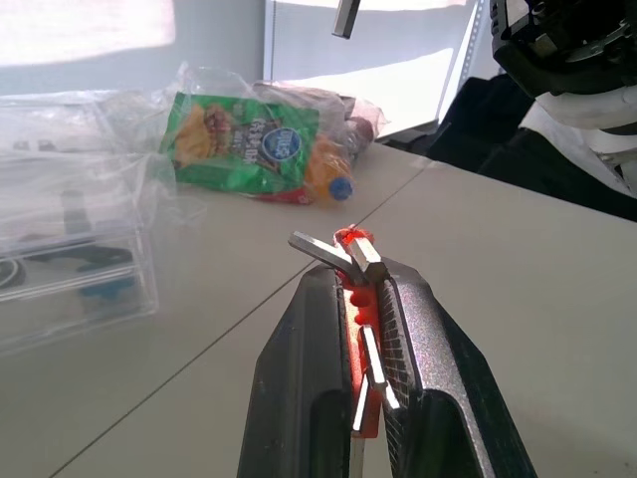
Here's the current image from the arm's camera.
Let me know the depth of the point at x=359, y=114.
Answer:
0.729 m
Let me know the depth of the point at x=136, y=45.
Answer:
0.801 m
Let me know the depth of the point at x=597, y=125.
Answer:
0.151 m
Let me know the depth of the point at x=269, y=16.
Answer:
1.058 m
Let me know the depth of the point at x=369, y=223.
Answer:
0.493 m
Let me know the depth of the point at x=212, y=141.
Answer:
0.538 m
